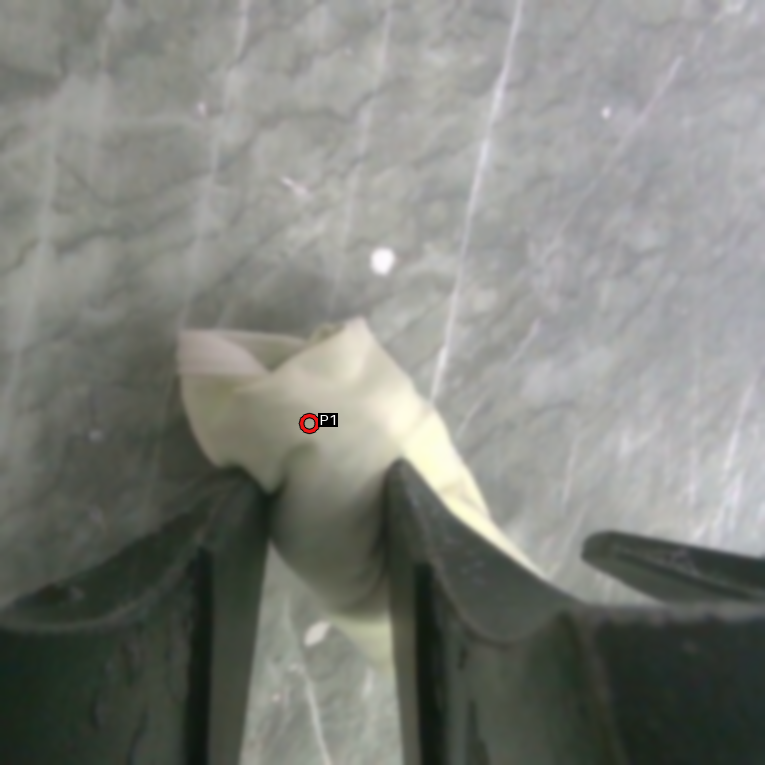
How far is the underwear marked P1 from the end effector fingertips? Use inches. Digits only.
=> 1.1
